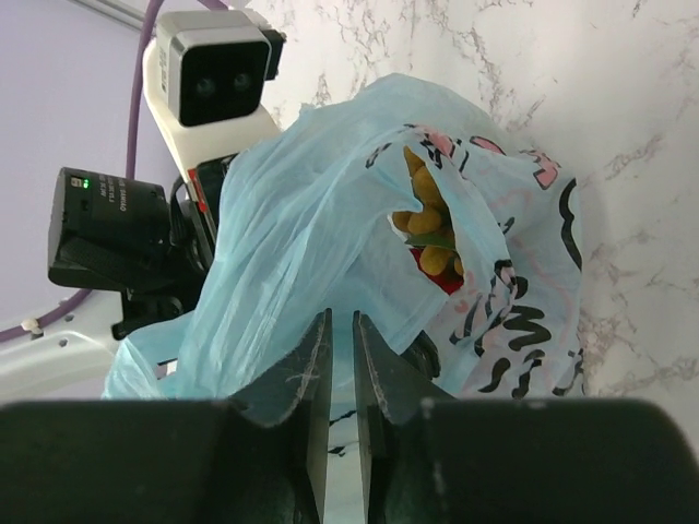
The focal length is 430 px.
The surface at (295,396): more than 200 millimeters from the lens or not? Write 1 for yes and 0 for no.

0

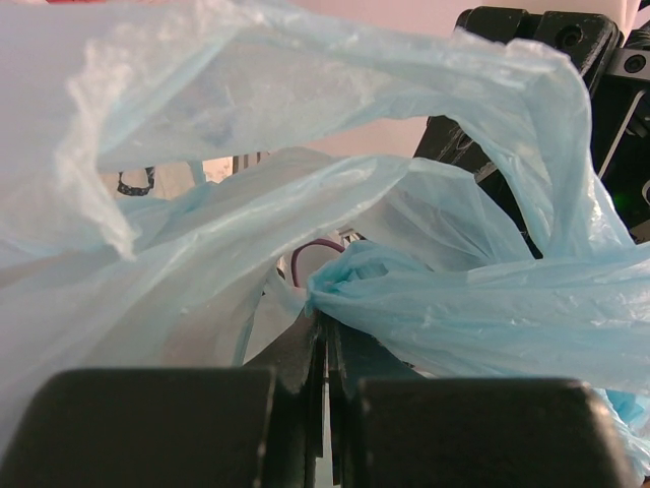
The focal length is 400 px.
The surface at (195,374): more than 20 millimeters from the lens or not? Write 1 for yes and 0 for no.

1

